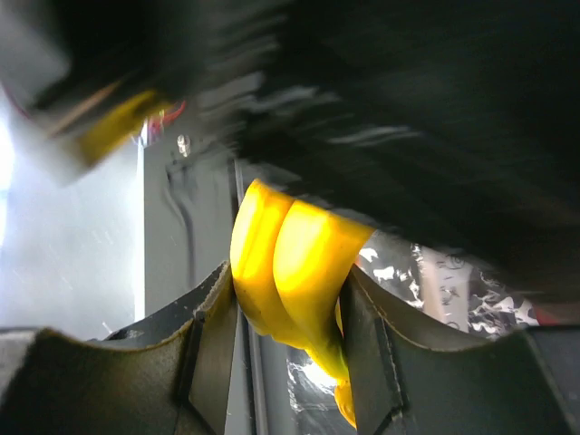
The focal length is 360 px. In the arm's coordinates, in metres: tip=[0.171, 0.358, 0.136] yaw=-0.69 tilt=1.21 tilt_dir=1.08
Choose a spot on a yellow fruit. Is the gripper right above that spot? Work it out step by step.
Yellow fruit: pixel (272, 236)
Where the gripper would land: (289, 267)
Offset right in the picture ≈ 0.013 m (measured parallel to the ground, though from here the point appears left of the landing spot)
Offset up in the picture ≈ 0.004 m
Picture right, in the arm's axes = (cos(yaw), sin(yaw)) = (cos(-0.69), sin(-0.69)) = (0.771, -0.637)
Picture up, in the arm's axes = (-sin(yaw), cos(yaw)) = (0.637, 0.771)
Move = offset right × picture right + offset up × picture up = 0.013 × (0.771, -0.637) + 0.004 × (0.637, 0.771) = (0.013, -0.005) m
Goal = tip + move = (0.171, 0.358) + (0.013, -0.005) = (0.184, 0.353) m
Distance to move = √(0.013² + (-0.005)²) = 0.014 m
Lined up (within 0.02 m)? 0.014 < 0.02, so yes
